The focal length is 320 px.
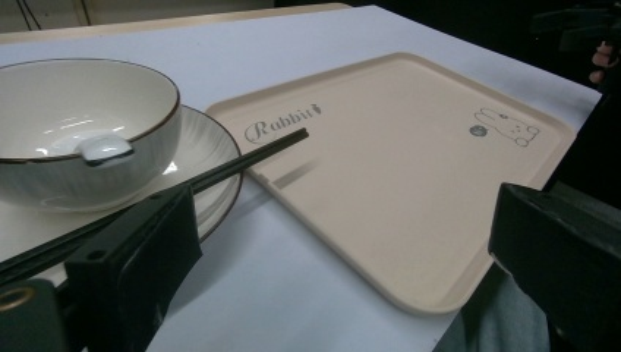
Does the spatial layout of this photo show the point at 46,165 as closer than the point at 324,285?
Yes

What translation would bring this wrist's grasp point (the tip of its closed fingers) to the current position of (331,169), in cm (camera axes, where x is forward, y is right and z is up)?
(16.3, 0.9, 1.2)

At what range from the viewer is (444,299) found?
19.7cm

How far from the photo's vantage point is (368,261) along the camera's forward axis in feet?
0.689

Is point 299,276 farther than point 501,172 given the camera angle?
No

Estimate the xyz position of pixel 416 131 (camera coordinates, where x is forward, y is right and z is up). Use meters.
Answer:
(0.345, 0.117, 0.048)

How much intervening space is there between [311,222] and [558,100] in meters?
0.488

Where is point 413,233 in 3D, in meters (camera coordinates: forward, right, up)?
(0.234, 0.078, -0.043)

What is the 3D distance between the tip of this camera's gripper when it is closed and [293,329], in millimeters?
99

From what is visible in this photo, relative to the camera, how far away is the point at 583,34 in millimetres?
369

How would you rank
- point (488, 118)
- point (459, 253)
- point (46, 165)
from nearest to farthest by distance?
point (46, 165) → point (459, 253) → point (488, 118)

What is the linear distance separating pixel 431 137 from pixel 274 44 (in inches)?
10.74

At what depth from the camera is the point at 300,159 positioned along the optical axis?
0.279 metres

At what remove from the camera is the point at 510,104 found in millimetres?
427

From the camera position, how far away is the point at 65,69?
211mm

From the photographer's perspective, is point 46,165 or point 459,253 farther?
point 459,253

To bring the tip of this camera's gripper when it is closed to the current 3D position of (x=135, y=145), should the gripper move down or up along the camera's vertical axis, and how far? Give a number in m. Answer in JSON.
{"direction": "up", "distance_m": 0.022}

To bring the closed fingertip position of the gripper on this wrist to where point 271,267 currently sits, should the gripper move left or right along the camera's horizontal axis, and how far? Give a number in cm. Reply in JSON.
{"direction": "left", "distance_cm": 3.4}

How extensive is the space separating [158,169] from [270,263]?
0.088m

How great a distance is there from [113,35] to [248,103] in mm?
235

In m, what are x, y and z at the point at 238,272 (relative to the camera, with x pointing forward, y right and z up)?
(0.192, -0.043, -0.059)

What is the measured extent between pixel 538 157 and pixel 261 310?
336 millimetres

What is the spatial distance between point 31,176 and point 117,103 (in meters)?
0.096

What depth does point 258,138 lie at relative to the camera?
291mm

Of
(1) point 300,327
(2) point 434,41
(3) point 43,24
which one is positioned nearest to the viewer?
(1) point 300,327

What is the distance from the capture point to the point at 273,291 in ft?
0.613

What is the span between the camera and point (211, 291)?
181mm
